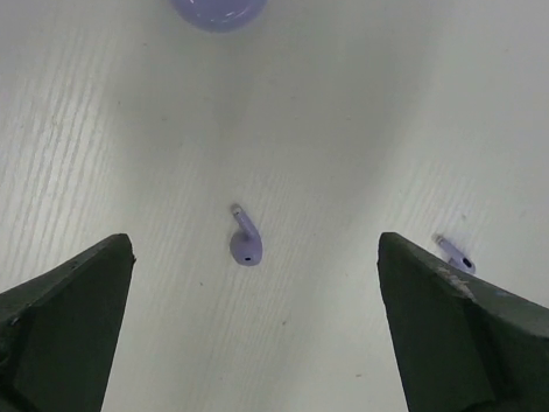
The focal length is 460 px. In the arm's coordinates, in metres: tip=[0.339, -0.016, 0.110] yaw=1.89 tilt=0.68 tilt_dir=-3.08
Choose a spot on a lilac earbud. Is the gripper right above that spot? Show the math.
Lilac earbud: pixel (246, 246)
Where the gripper would land: (217, 181)
Error right in the image ≈ 0.014 m
Error up in the image ≈ -0.036 m
Image right, in the arm's axes = (cos(yaw), sin(yaw)) = (cos(1.89), sin(1.89)) = (-0.314, 0.949)
Image up, in the arm's axes = (-sin(yaw), cos(yaw)) = (-0.949, -0.314)
Move = error right · image right + error up · image up = 0.014 · (-0.314, 0.949) + (-0.036) · (-0.949, -0.314) = (0.030, 0.025) m
Target = tip + move = (0.339, -0.016) + (0.030, 0.025) = (0.369, 0.009) m
Distance to move = √(0.030² + 0.025²) = 0.039 m
Lined up (within 0.02 m)? 0.039 ≥ 0.02, so no
